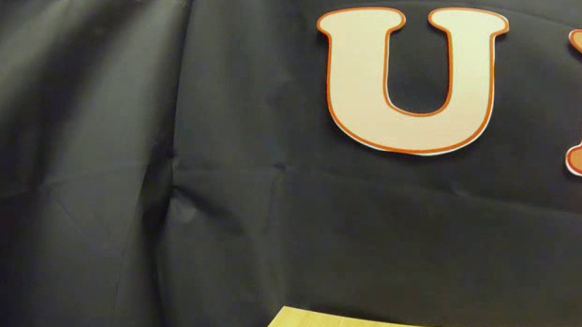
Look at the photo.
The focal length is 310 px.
I want to know how far point (76, 222) is from the camera.

Roughly 0.419 metres.

Between point (327, 151) and point (411, 310), what's the distance?

0.401 metres or so.

I'm trying to figure out how much farther back point (282, 256) is than point (411, 310). Any idea?

By about 0.114 metres.

What's the depth to point (387, 169)?

Depth: 0.514 metres.

please estimate depth for point (327, 151)

Estimated at 0.571 metres.

At what distance from the camera does point (146, 41) appear?

0.533 metres, roughly.

Estimate depth: point (449, 272).

Maybe 0.458 metres.

